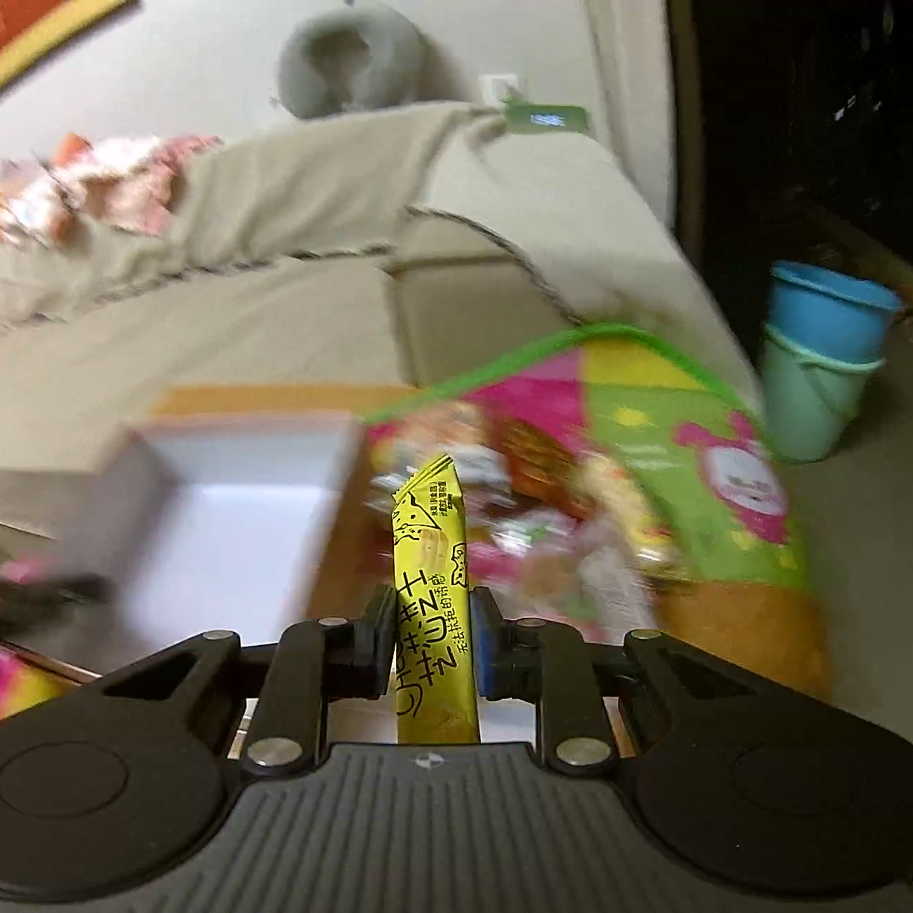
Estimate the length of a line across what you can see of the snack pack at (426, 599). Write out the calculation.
True span ~ 1.7 cm
Edge pixels: (398, 601), (468, 597)
Span in pixels = sqrt((468 - 398)**2 + (601 - 597)**2) = 70 px
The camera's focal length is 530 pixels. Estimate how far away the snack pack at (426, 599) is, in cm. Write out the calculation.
Depth = focal length * true span / span in pixels = 530 * 1.7 / 70 = 12.9 cm
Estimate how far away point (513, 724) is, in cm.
23.1
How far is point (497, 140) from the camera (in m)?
0.718
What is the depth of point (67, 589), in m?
0.273
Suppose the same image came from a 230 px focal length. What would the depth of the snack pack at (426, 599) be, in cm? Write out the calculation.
Depth = focal length * true span / span in pixels = 230 * 1.7 / 70 = 5.6 cm
